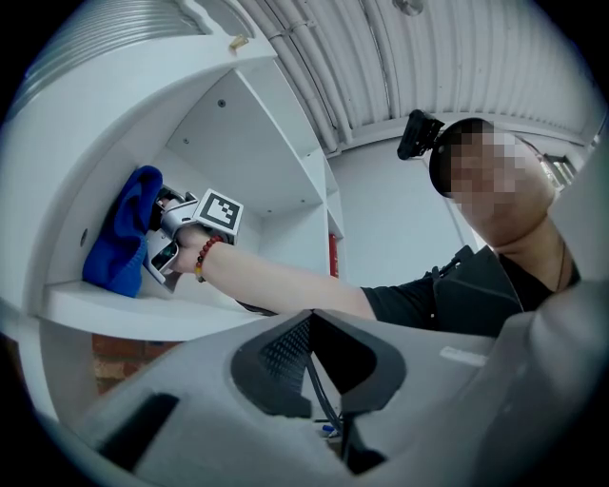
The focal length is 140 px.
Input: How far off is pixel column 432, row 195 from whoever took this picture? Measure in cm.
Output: 85.8
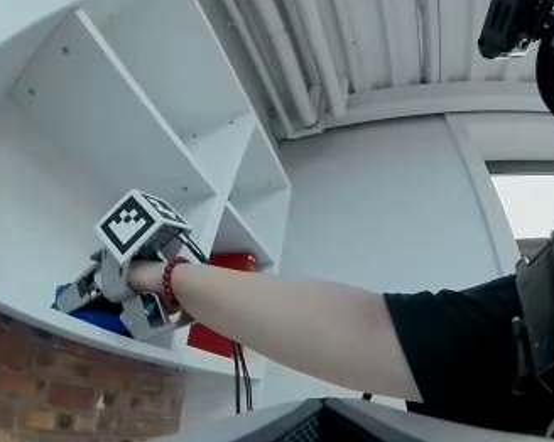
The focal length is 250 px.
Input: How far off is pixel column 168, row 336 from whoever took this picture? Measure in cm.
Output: 35.8
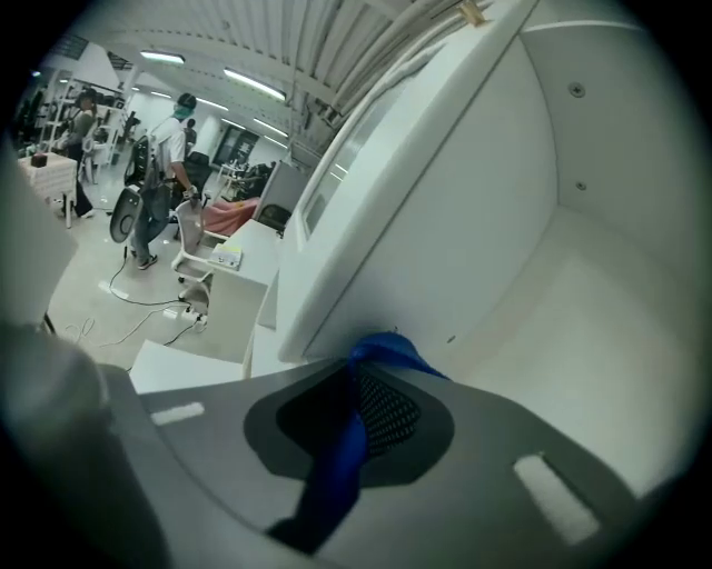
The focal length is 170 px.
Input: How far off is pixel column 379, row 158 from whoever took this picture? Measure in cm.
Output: 8.3
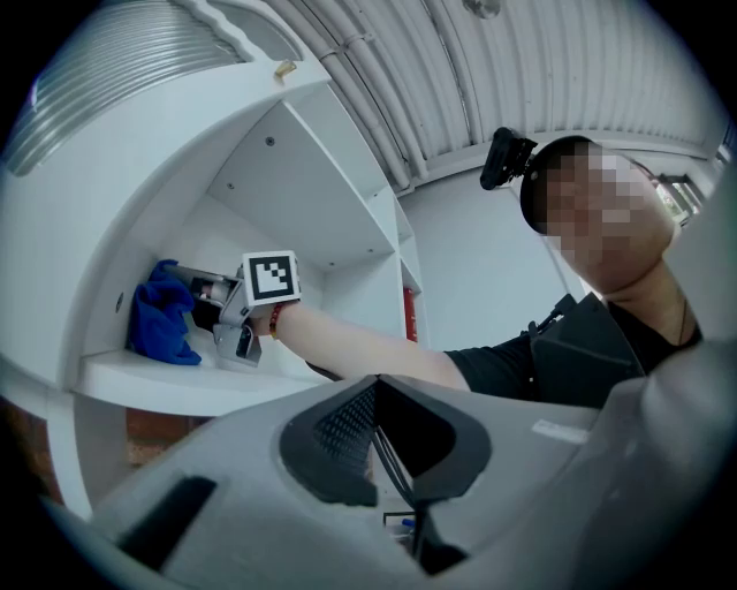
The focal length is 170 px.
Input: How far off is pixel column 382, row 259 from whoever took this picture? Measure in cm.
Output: 46.1
